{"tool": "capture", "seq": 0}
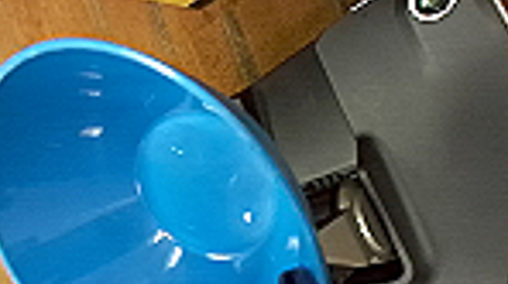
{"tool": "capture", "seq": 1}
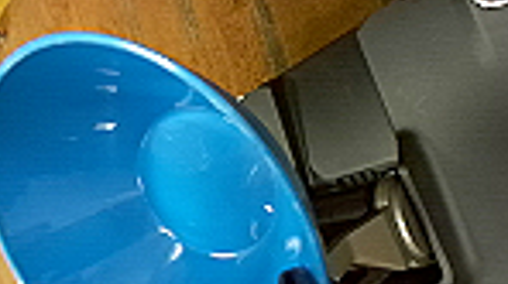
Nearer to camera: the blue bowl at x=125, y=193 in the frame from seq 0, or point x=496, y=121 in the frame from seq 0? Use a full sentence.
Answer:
Of the blue bowl at x=125, y=193 in the frame from seq 0 and point x=496, y=121 in the frame from seq 0, the shallower in depth is the blue bowl at x=125, y=193 in the frame from seq 0.
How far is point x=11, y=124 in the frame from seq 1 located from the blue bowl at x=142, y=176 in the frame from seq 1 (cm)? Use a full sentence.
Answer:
The vector from point x=11, y=124 in the frame from seq 1 to the blue bowl at x=142, y=176 in the frame from seq 1 has a length of 7.0 cm.
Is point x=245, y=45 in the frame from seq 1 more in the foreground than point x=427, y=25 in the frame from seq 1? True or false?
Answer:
false
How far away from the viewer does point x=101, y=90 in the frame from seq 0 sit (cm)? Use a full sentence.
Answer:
From the lens, point x=101, y=90 in the frame from seq 0 is about 15.1 cm away.
